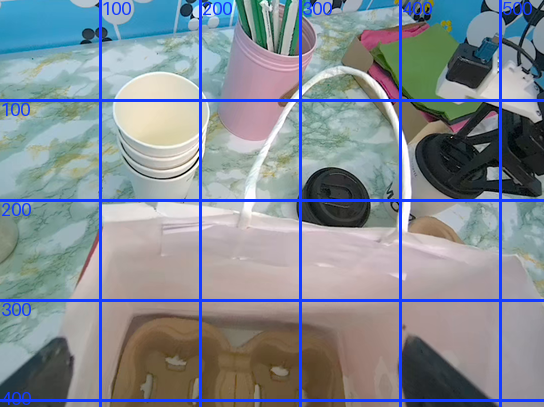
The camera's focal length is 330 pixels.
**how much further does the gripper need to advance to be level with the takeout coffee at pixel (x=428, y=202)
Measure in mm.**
296

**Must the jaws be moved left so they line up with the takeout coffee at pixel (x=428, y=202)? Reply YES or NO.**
NO

